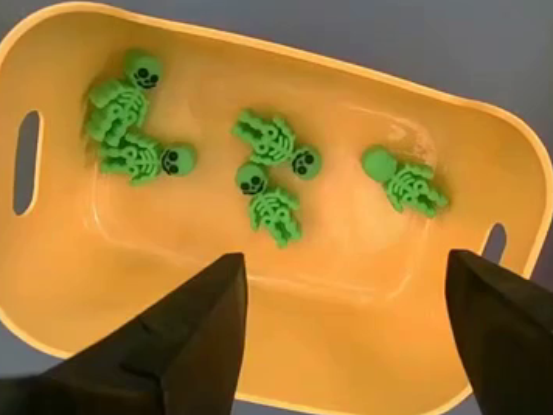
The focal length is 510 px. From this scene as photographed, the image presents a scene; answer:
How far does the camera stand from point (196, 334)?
70 mm

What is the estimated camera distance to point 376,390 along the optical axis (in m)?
0.17

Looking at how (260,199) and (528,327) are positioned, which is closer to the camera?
(528,327)

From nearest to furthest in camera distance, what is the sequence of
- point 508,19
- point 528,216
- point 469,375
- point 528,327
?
point 528,327, point 469,375, point 528,216, point 508,19

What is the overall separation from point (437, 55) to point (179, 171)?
101 mm

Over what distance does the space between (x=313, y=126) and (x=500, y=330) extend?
11.7 cm

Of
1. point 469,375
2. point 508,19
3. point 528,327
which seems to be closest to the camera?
point 528,327

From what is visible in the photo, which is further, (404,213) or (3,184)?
(404,213)

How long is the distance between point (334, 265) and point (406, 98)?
0.07 m

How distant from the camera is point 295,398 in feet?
0.52

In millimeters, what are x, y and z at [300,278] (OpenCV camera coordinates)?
(10, 28, 202)

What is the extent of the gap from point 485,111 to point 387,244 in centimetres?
7.7

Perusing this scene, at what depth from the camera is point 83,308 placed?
0.559ft

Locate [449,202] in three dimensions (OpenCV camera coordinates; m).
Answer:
(0.064, -0.002, 0.182)

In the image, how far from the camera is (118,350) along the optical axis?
6.5 cm

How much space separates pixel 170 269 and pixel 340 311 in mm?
69

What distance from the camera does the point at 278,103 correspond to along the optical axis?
18.3cm

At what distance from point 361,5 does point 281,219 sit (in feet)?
0.27

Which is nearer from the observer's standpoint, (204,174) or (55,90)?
(55,90)

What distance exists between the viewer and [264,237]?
198mm

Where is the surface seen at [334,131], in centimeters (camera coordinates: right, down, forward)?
(2.2, -2.8, 18.5)

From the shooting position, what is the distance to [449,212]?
183 millimetres

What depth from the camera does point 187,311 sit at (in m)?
0.08
